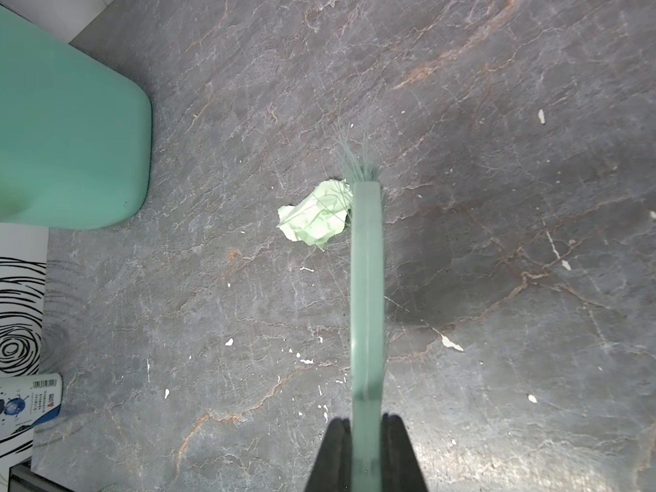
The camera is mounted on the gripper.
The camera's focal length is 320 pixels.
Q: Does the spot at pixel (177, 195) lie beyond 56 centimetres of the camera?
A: No
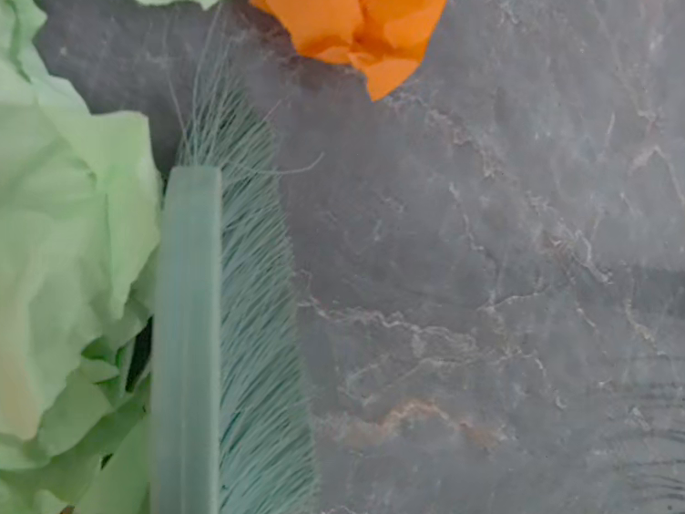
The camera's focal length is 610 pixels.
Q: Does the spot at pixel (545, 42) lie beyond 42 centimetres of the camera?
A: No
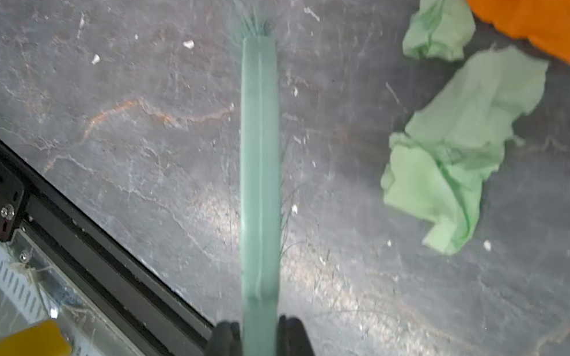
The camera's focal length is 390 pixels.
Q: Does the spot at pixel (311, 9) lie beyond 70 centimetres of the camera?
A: No
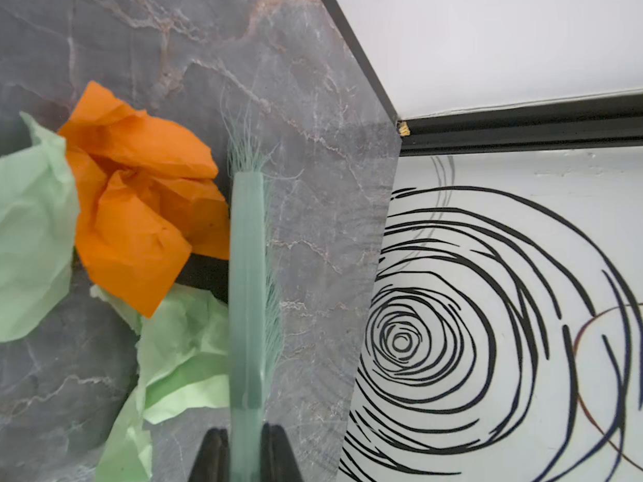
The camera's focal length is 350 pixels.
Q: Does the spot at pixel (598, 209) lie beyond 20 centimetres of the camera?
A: Yes
